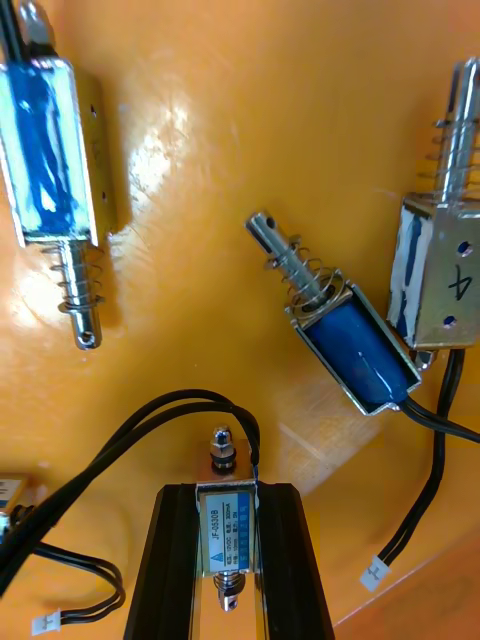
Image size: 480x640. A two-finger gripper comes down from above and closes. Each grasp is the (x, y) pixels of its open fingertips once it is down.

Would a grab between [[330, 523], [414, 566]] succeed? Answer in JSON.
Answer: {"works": true}

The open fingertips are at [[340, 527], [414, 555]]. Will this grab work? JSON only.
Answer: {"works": true}

